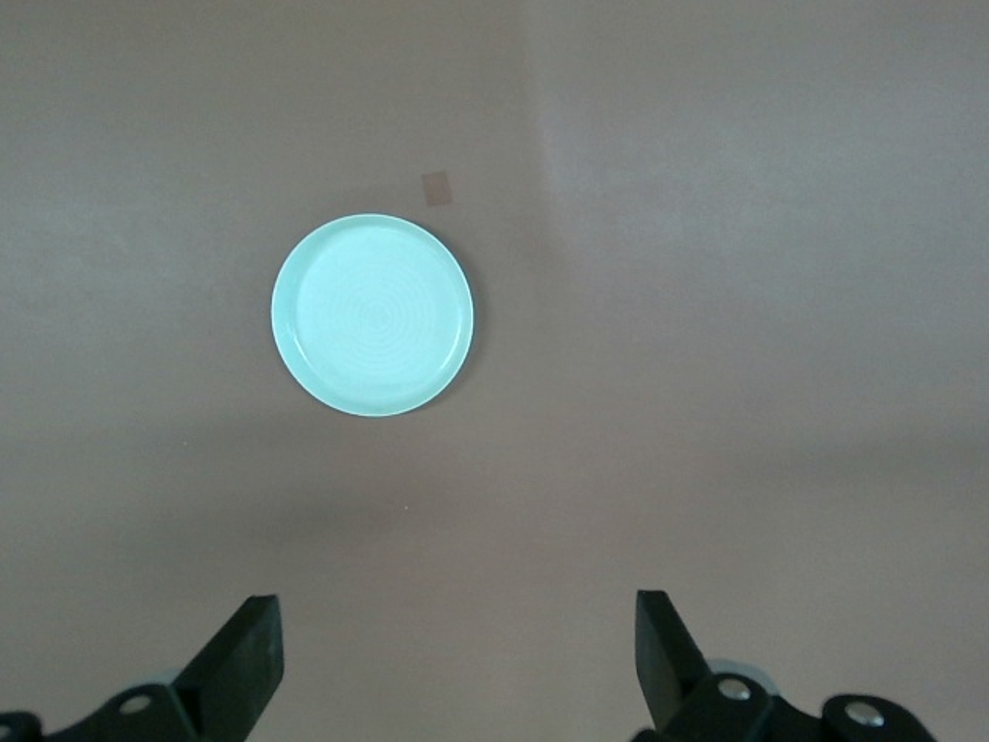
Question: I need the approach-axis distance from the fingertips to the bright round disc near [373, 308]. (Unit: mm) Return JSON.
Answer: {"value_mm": 406}

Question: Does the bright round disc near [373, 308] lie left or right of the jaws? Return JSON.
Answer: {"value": "left"}

